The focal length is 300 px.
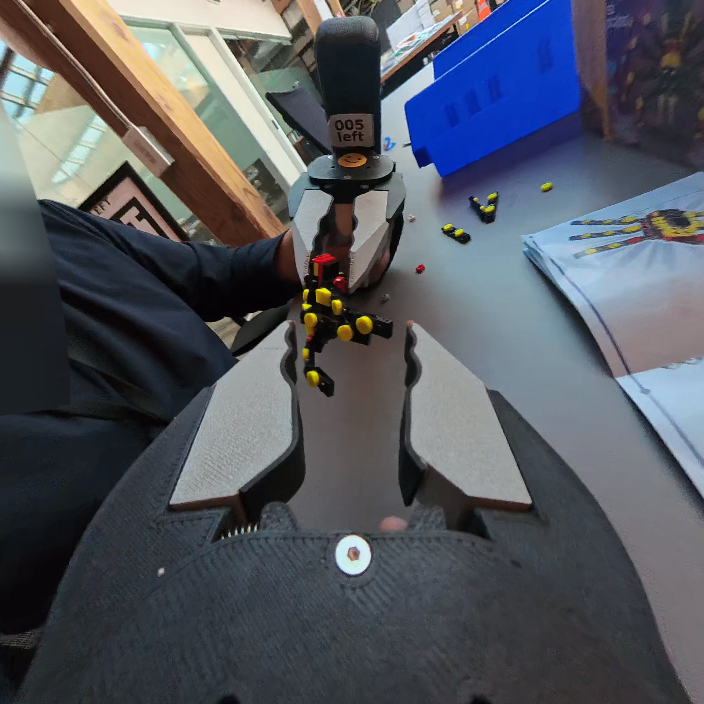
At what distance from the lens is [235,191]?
1008mm

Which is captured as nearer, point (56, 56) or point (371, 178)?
point (371, 178)

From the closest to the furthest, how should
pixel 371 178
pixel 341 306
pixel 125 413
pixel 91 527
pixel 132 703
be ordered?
1. pixel 132 703
2. pixel 91 527
3. pixel 341 306
4. pixel 371 178
5. pixel 125 413

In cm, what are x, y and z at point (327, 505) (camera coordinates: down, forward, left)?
(9.6, 18.5, 1.5)

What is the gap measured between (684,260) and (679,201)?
6.4 centimetres

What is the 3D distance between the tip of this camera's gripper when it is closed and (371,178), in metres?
0.155

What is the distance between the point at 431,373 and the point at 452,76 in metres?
0.380

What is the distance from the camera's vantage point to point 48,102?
9.096 feet

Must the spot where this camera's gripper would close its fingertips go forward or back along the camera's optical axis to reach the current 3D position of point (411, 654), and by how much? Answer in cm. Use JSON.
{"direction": "back", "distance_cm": 11.3}

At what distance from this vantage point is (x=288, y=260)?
39.9 centimetres

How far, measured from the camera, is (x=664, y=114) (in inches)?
7.50

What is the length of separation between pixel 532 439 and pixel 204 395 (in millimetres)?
92

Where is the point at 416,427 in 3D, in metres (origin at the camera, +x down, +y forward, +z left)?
(0.020, 0.079, -0.017)

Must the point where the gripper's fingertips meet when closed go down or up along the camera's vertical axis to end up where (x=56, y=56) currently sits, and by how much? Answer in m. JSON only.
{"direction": "up", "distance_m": 0.763}

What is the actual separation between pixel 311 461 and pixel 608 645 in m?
0.188

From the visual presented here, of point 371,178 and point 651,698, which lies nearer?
point 651,698

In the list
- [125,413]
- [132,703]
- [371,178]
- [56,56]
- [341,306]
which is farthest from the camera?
[56,56]

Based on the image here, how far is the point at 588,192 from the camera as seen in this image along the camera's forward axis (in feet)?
0.755

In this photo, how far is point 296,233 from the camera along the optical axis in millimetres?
214

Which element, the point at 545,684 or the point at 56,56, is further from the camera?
the point at 56,56

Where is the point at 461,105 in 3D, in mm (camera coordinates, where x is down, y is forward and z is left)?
(-280, 334, -124)

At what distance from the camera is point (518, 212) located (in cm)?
26.4

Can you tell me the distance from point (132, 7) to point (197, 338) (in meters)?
4.567

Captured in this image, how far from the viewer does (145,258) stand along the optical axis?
38.8 cm

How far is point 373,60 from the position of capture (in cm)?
20.0

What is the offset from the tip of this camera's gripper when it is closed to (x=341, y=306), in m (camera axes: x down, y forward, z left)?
(-0.009, -0.004, 0.005)

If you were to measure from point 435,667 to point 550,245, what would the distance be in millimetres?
232
